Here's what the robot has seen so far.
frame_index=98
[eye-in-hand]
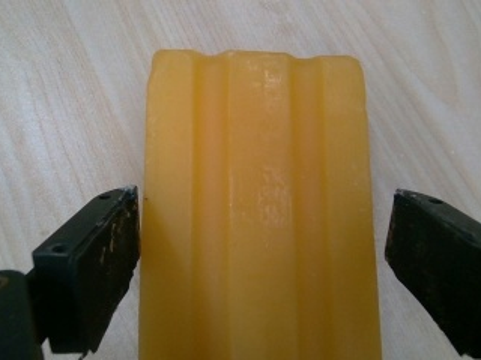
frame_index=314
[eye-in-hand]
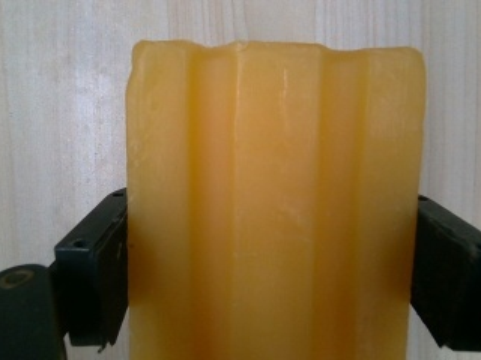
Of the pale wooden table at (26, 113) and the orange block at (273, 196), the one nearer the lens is the orange block.
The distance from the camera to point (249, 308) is 3.0 inches.
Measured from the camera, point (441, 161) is 6.8 inches away.
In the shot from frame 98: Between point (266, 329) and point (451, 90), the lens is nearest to point (266, 329).
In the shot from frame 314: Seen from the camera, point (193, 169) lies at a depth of 3.0 inches.
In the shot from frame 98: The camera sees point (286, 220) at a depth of 4.0 inches.
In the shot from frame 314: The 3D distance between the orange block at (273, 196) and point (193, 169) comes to 0.8 inches.
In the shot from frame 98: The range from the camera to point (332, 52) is 5.6 inches.
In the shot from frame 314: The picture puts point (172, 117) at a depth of 2.9 inches.
